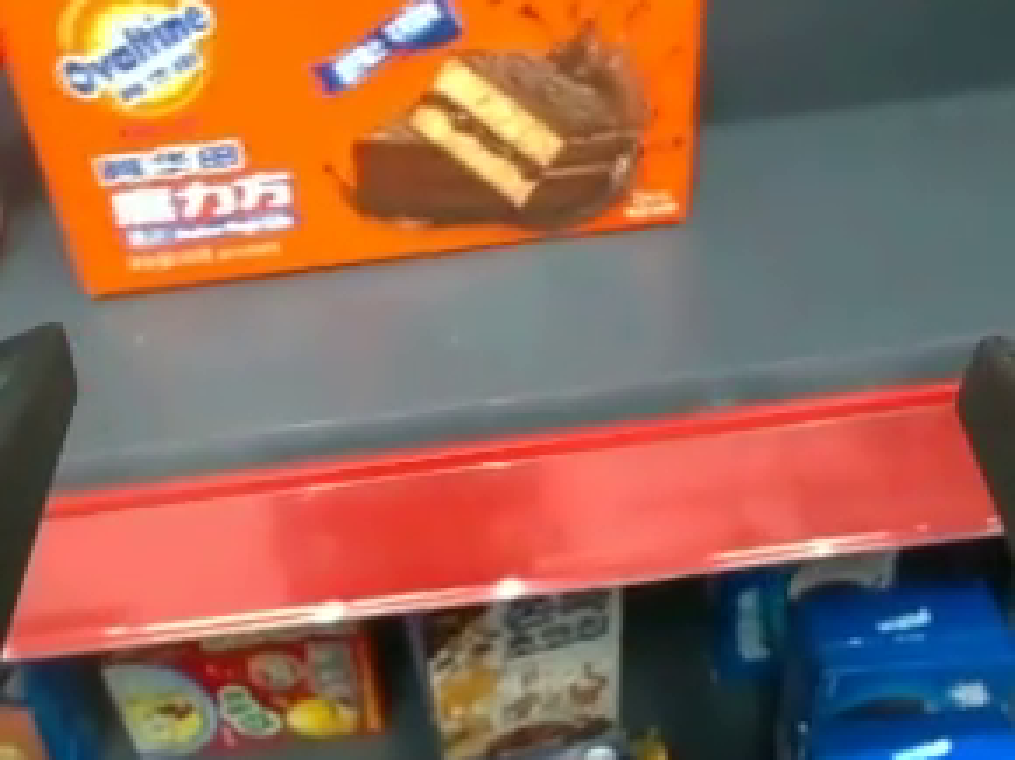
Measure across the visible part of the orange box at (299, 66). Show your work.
True size ~ 17.0 cm
Endpoints: (23, 100), (697, 18)
Size in the image = sqrt((697 - 23)**2 + (100 - 18)**2) = 679 px
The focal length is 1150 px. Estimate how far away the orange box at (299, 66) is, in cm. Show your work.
Depth = focal length * true size / size in the image = 1150 * 17.0 / 679 = 28.8 cm
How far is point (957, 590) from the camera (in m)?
0.563
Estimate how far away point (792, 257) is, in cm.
31.7
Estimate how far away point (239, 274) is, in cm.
32.4
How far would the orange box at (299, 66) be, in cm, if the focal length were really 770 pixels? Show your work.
Depth = focal length * true size / size in the image = 770 * 17.0 / 679 = 19.3 cm
